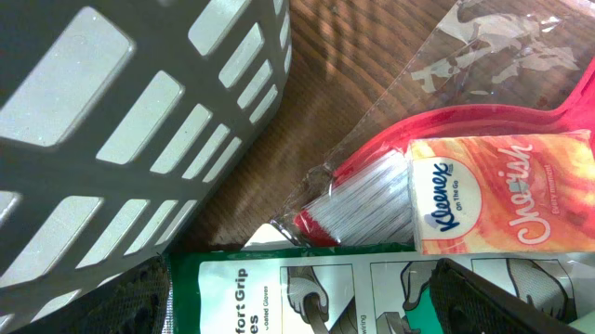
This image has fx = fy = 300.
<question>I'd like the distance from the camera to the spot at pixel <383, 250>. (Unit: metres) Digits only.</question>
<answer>0.167</answer>
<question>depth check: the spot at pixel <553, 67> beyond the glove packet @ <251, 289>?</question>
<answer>Yep</answer>
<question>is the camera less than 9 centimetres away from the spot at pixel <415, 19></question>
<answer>Nope</answer>
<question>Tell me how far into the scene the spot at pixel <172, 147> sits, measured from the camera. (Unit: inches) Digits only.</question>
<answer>3.9</answer>
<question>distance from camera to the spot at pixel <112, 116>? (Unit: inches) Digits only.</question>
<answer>2.7</answer>
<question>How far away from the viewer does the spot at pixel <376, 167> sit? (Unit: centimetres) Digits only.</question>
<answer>17.8</answer>
